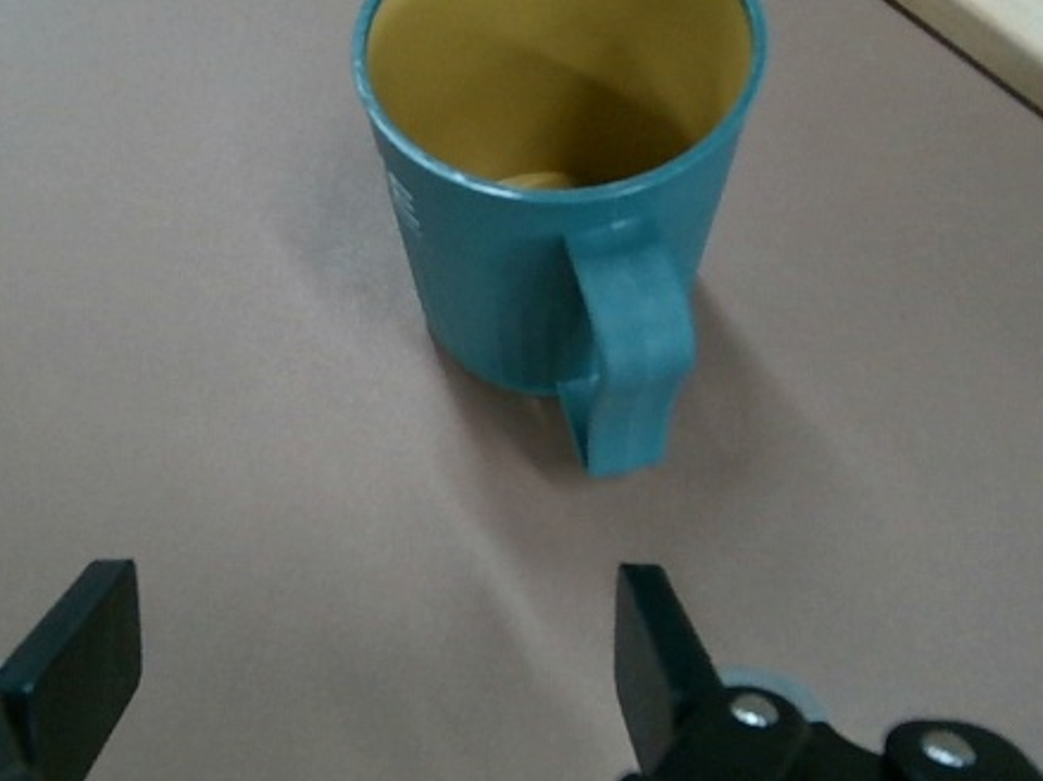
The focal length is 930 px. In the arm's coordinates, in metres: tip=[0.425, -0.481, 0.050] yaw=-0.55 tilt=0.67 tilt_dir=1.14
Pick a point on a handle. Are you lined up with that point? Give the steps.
Handle: at (641, 348)
Where the gripper would land if lowered vertically: (417, 681)
Error right in the image ≈ 0.052 m
Error up in the image ≈ 0.042 m
Image right, in the arm's axes = (cos(yaw), sin(yaw)) = (cos(-0.55), sin(-0.55)) = (0.853, -0.523)
Image up, in the arm's axes = (-sin(yaw), cos(yaw)) = (0.523, 0.853)
Move = error right × image right + error up × image up = 0.052 × (0.853, -0.523) + 0.042 × (0.523, 0.853) = (0.066, 0.009) m
New position = tip + move = (0.425, -0.481) + (0.066, 0.009) = (0.491, -0.472) m
Distance to move = √(0.066² + 0.009²) = 0.067 m
Lined up (within 0.02 m)? 0.067 ≥ 0.02, so no
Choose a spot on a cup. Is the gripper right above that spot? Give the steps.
Cup: at (560, 51)
Where the gripper would land if lowered vertically: (417, 681)
Error right in the image ≈ 0.046 m
Error up in the image ≈ 0.143 m
Image right, in the arm's axes = (cos(yaw), sin(yaw)) = (cos(-0.55), sin(-0.55)) = (0.853, -0.523)
Image up, in the arm's axes = (-sin(yaw), cos(yaw)) = (0.523, 0.853)
Move = error right × image right + error up × image up = 0.046 × (0.853, -0.523) + 0.143 × (0.523, 0.853) = (0.114, 0.098) m
New position = tip + move = (0.425, -0.481) + (0.114, 0.098) = (0.539, -0.383) m
Distance to move = √(0.114² + 0.098²) = 0.150 m
Lined up (within 0.02 m)? 0.150 ≥ 0.02, so no
